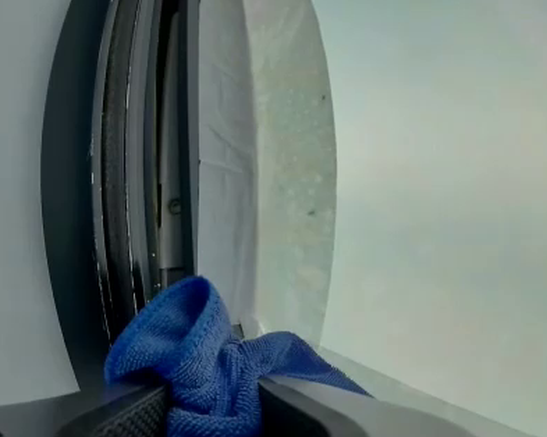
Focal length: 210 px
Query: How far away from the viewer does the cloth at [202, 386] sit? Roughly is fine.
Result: 0.07m.
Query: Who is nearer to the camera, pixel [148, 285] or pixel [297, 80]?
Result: Pixel [148, 285].
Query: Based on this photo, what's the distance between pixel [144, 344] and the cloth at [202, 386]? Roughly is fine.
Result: 0.03m.
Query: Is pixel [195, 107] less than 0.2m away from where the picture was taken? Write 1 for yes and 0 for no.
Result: 1
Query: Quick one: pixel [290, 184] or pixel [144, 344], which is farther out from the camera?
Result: Pixel [290, 184].
